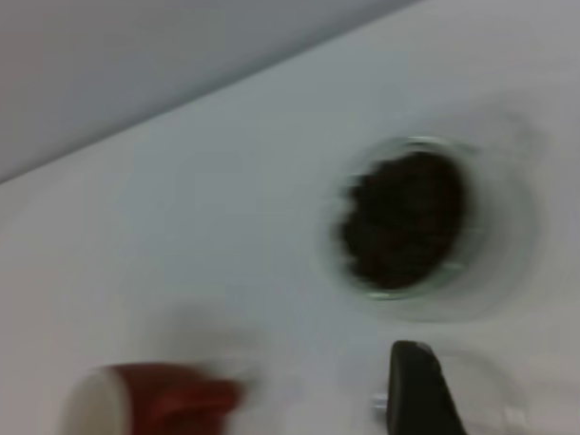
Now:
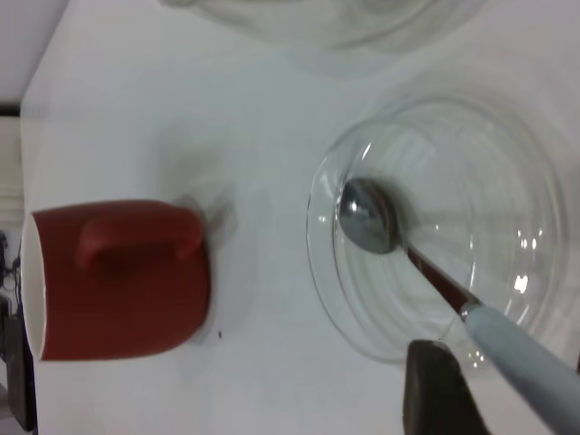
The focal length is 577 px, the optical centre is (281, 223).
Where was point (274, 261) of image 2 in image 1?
[300, 431]
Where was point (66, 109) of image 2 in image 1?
[22, 249]
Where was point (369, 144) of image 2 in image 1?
hidden
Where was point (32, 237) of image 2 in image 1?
[87, 387]
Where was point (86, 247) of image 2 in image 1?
[166, 405]
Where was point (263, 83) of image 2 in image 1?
[306, 303]
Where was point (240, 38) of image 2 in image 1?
[286, 267]
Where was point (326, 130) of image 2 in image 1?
[363, 350]
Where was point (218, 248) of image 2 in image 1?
[236, 412]
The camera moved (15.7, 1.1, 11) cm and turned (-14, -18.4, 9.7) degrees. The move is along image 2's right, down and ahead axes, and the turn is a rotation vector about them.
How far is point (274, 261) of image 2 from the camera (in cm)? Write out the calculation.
Same point in image 1: (300, 431)
Lens distortion: small
Without the rotation = (300, 431) rotated by (14, 18.4, -9.7) degrees = (512, 268)
Shift in x = 512 − 274 = 238 px
Pixels from centre = 512 − 281 = 231 px
Depth = (focal length × move right − pixels from centre × move ahead) / shift = (577 × 15.7 − 231 × 11) / 238 = (9058.9 − 2541) / 238 = 6517.9 / 238 = 27.4 cm
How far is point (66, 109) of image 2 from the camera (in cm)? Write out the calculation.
Same point in image 1: (22, 249)
Lens distortion: small
Without the rotation = (22, 249) rotated by (14, 18.4, -9.7) degrees = (217, 135)
Shift in x = 217 − 66 = 151 px
Pixels from centre = 217 − 281 = -64 px
Depth = (focal length × move right − pixels from centre × move ahead) / shift = (577 × 15.7 − (-64) × 11) / 151 = (9058.9 − (-704)) / 151 = 9762.9 / 151 = 64.7 cm
